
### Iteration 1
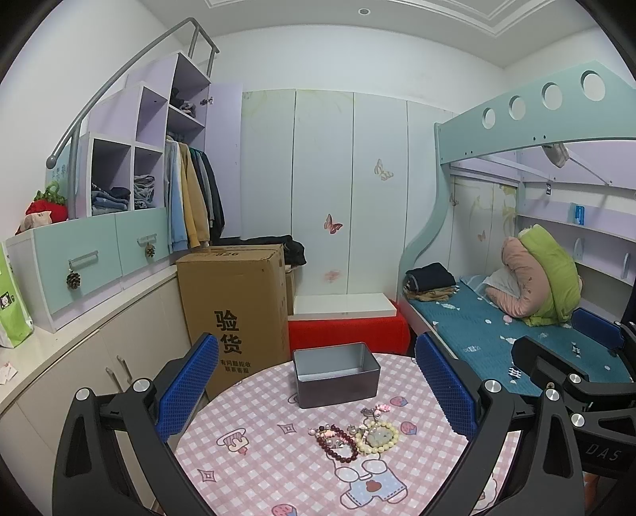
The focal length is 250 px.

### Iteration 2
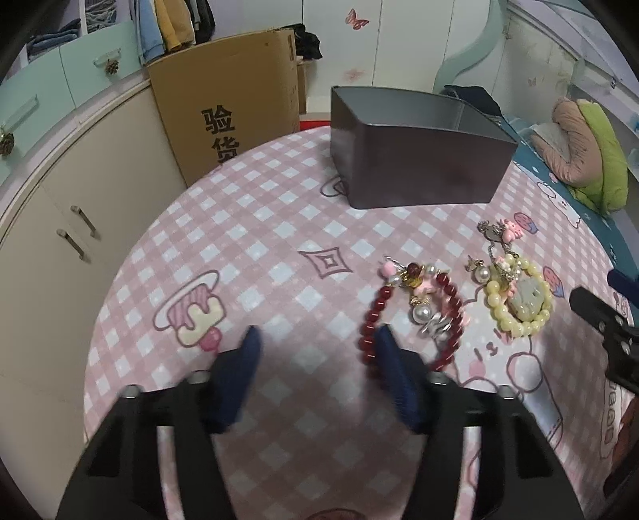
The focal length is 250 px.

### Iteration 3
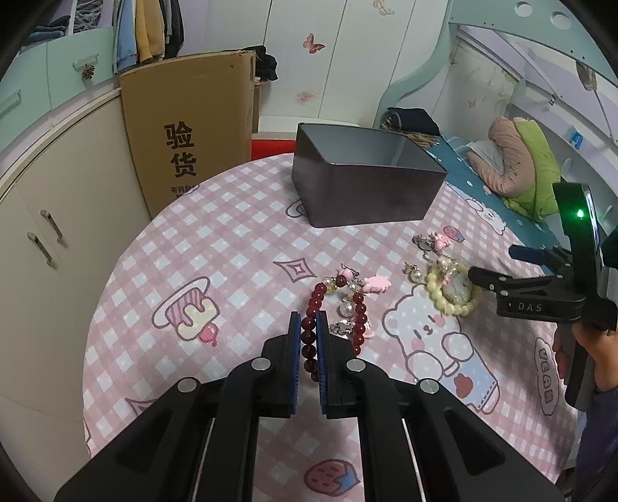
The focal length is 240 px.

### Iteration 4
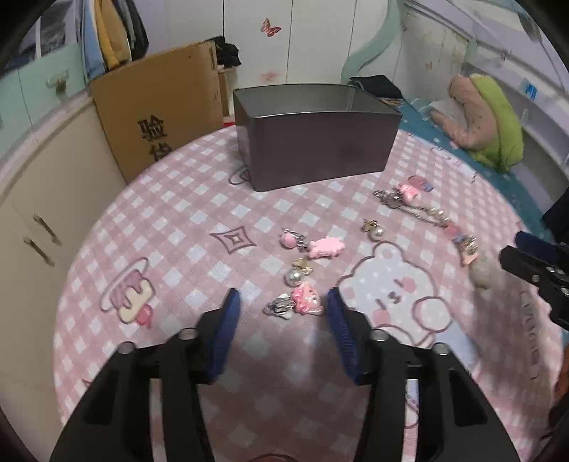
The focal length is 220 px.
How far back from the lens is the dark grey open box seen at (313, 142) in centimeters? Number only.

16

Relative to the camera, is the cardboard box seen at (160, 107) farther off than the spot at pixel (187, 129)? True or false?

False

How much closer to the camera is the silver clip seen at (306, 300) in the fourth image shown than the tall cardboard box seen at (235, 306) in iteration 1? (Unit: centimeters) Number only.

86

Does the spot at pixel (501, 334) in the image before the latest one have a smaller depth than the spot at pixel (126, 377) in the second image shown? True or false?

False

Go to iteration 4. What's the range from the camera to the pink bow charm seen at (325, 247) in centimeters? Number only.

15

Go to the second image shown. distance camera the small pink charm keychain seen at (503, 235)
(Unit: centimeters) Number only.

16

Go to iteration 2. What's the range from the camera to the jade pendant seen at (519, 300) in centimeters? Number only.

13

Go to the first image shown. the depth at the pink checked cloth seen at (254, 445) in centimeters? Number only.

29

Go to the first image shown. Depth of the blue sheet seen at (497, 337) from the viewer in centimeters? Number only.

99

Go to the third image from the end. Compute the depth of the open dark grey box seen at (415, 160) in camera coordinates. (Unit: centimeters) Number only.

15

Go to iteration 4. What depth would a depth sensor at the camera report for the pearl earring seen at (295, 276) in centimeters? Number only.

14

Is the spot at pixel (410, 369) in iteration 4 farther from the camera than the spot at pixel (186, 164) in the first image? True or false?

False

